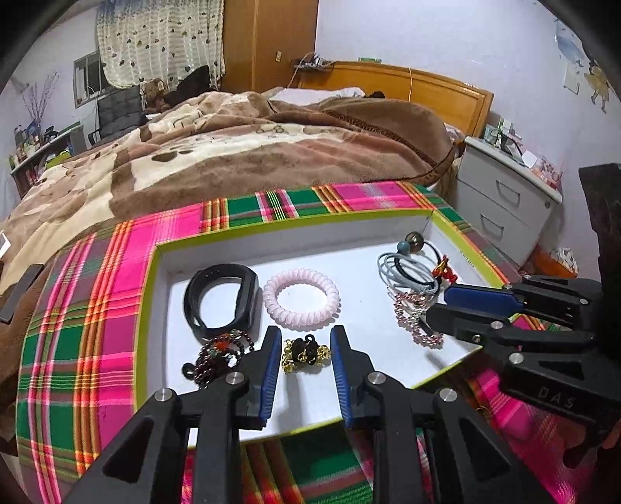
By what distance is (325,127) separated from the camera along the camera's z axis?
78.2cm

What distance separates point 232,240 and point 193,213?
109mm

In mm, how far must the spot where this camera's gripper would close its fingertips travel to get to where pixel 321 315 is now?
37

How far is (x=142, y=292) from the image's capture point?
0.438 ft

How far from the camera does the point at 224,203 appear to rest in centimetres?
27.3

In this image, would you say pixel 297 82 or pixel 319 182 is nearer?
pixel 319 182

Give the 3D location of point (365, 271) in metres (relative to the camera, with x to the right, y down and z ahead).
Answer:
(0.050, 0.001, 0.204)

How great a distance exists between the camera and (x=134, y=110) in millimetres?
1332

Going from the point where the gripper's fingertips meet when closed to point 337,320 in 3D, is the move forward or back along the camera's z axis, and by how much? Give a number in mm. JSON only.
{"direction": "forward", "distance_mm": 38}

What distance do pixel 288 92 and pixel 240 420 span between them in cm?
177.7

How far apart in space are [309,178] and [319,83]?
1.566 metres

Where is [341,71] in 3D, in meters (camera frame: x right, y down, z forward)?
(0.235, -1.394, 1.222)

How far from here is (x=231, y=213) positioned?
0.846ft

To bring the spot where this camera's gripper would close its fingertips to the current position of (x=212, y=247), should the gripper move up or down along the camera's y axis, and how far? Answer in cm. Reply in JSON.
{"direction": "up", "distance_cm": 5.4}

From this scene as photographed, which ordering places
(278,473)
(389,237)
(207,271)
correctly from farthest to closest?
(389,237)
(207,271)
(278,473)

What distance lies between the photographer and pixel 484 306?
0.417 ft

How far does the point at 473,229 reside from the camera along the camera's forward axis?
284 mm

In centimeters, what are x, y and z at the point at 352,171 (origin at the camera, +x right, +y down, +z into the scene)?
(10.2, -22.5, 49.9)

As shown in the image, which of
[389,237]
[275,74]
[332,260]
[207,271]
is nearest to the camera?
[207,271]

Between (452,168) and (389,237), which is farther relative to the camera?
(452,168)

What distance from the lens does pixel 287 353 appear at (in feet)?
0.467

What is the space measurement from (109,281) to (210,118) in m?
0.890

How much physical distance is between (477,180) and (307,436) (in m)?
0.893

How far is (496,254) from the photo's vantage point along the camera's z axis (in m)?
0.249

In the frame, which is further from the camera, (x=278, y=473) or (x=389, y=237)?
(x=389, y=237)

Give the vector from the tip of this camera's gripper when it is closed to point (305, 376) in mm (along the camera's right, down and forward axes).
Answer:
(-1, 31, 8)

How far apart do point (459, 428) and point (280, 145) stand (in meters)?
0.696
